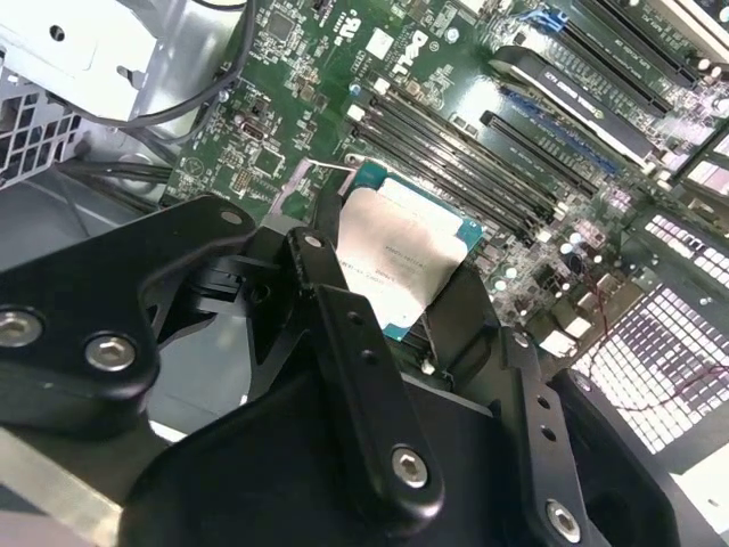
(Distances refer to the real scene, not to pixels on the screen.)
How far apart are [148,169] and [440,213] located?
24.4cm

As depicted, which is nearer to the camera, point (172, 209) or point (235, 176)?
point (172, 209)

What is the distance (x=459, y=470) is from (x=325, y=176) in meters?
0.247

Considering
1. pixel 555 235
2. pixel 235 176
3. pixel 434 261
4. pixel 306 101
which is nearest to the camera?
pixel 434 261

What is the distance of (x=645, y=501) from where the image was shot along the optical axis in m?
0.086

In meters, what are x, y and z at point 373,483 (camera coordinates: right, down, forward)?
(0.001, 0.027, 0.058)

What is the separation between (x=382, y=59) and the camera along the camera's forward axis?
10.45 inches

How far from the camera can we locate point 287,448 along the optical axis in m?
0.065

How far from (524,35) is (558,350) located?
0.704 feet

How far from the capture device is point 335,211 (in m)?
0.134

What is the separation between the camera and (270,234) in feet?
0.384

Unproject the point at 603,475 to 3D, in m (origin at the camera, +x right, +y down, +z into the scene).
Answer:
(0.051, 0.044, 0.095)

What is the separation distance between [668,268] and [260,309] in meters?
0.289

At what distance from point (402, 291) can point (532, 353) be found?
0.162 ft

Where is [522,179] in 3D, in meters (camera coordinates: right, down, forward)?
(0.106, -0.061, 0.298)

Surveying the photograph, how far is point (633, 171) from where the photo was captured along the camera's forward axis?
0.781 ft

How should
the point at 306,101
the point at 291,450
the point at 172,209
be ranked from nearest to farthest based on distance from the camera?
the point at 291,450 → the point at 172,209 → the point at 306,101

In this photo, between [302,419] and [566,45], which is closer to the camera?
[302,419]

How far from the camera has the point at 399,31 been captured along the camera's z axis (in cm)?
25.8

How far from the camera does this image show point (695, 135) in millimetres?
287

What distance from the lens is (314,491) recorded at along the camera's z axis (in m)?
0.061

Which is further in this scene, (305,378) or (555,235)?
(555,235)

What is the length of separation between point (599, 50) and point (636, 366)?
19.3cm
